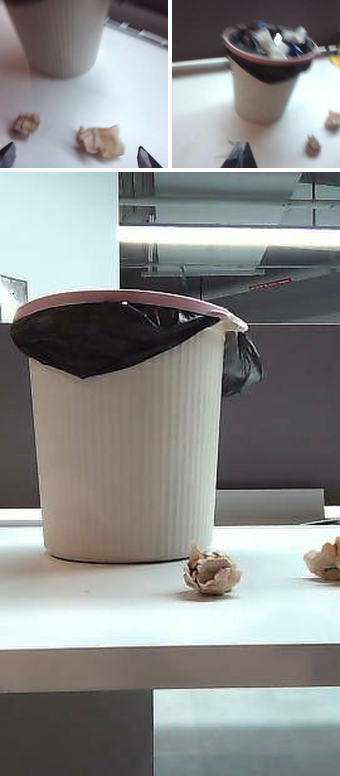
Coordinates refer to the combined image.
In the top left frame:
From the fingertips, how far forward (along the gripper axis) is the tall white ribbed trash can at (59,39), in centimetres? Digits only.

22.1

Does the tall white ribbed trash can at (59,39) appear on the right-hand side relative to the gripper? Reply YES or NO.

NO.

